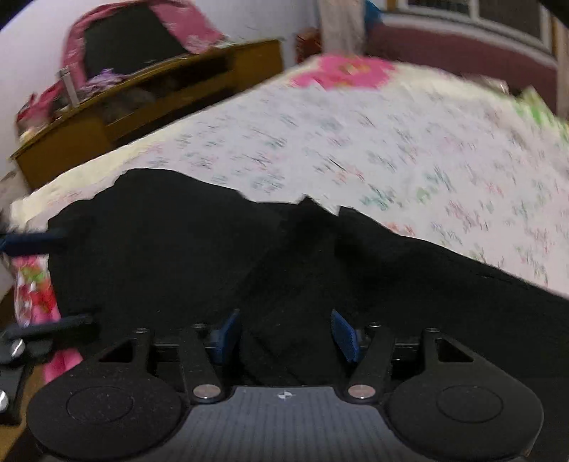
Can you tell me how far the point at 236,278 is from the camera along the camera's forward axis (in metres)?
0.187

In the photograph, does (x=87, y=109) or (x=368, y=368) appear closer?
(x=368, y=368)

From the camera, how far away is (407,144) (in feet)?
1.159

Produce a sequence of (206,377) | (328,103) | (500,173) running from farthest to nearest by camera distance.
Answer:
(328,103)
(500,173)
(206,377)

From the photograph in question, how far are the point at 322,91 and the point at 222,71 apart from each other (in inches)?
26.69

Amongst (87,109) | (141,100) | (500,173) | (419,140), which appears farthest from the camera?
(141,100)

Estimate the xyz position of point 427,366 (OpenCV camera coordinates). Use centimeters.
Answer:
(4.1, 3.4, 6.3)

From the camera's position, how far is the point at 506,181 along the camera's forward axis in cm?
27.5

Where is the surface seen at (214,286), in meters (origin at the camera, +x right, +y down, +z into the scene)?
(-0.053, 0.027, 0.187)

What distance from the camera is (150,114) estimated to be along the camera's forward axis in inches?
31.89

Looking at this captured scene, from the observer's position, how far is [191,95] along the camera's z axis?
35.19 inches

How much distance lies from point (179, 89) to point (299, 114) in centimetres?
75.8

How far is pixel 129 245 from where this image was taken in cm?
24.5

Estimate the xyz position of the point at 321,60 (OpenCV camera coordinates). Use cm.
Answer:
(13.5, -74.5, 83.7)

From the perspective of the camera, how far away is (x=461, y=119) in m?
0.422

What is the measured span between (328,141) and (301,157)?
60mm

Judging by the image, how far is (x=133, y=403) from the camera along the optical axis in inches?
1.86

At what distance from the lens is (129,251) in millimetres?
239

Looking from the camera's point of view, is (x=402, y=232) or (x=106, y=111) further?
(x=106, y=111)

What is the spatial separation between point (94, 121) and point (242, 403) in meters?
1.040

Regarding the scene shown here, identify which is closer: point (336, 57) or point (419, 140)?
point (419, 140)

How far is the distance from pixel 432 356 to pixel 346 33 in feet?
7.261

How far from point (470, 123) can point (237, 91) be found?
100.7cm
